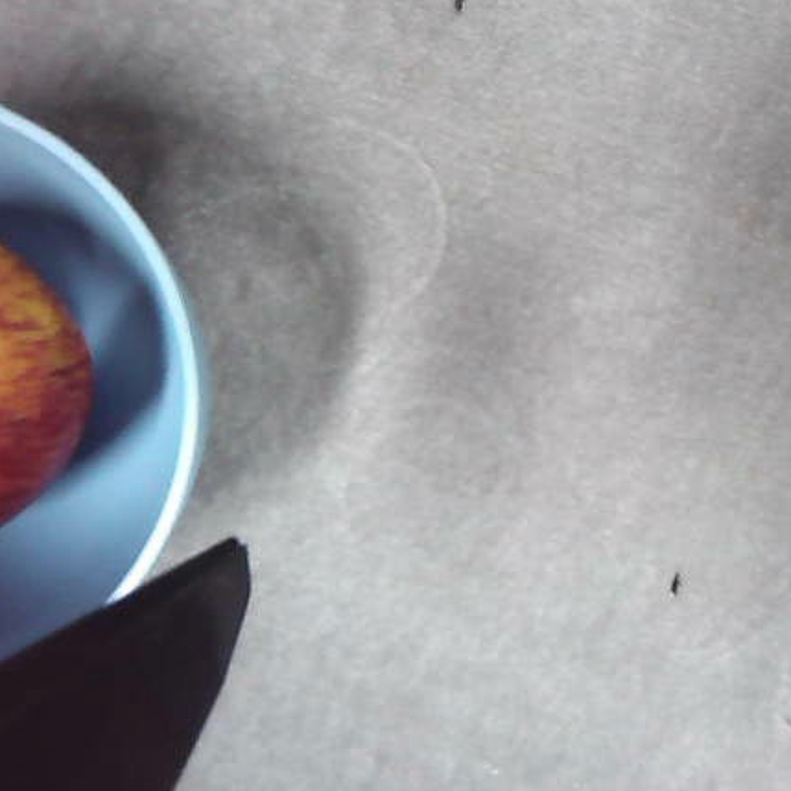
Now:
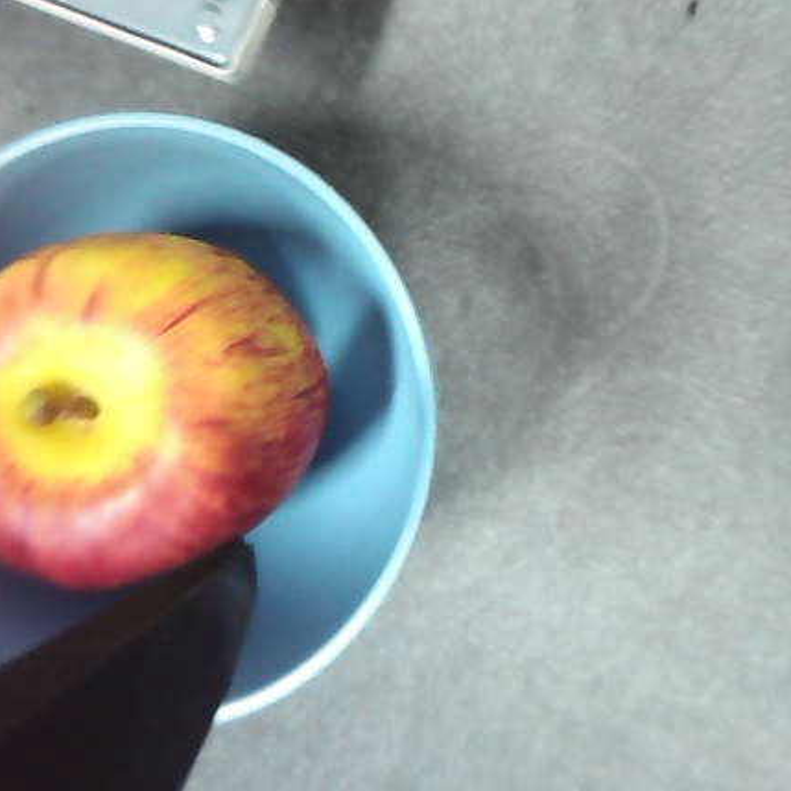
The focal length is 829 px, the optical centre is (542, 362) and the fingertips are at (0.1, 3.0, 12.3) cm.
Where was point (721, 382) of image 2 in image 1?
[499, 355]
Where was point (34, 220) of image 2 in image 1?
out of view
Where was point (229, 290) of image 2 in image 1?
out of view
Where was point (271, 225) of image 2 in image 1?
[26, 204]
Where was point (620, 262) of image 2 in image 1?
[400, 244]
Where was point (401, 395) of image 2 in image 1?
[172, 377]
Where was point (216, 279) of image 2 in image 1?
out of view
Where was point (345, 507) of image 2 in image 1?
[116, 493]
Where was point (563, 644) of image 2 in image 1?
[354, 617]
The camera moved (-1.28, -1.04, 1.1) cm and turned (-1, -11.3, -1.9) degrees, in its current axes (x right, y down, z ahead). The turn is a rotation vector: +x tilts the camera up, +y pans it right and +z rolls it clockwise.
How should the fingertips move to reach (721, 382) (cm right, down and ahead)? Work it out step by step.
In image 1: (499, 355)
Lens distortion: small
With the camera's turn undone = (499, 355) rotated by (1, 11.3, 1.9) degrees = (664, 342)
Shift in x = 664 - 721 = -57 px
Pixels from centre = 664 - 542 = 122 px
Depth = (focal length * move right - pixels from centre * move ahead) / shift = (829 * (-1.28) - 122 * 1.1) / (-57) = (-1061.12 - 134.2) / (-57) = -1195.32 / (-57) = 21.0 cm
Right of the camera = (x - centre x) * depth / focal length = (721 - 542) * 21.0 / 829 = 4.5 cm
Down from the camera = (y - centre y) * depth / focal length = (382 - 362) * 21.0 / 829 = 0.5 cm
From the fingertips = (right, down, depth) - fingertips = (4.5, 0.5, 21.0) - (0.1, 3.0, 12.3) = (4.4, -2.5, 8.7) cm
Between the fingers? no
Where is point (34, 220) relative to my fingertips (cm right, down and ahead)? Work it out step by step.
In image 1: out of view, so can't triangulate
Estimated depth ~ 18.4 cm
Right of the camera = (x - centre x) * depth / focal length = (34 - 542) * 18.4 / 829 = -11.3 cm
Down from the camera = (y - centre y) * depth / focal length = (220 - 362) * 18.4 / 829 = -3.2 cm
From the fingertips = (right, down, depth) - fingertips = (-11.3, -3.2, 18.4) - (0.1, 3.0, 12.3) = (-11.4, -6.2, 6.1) cm
Between the fingers? no
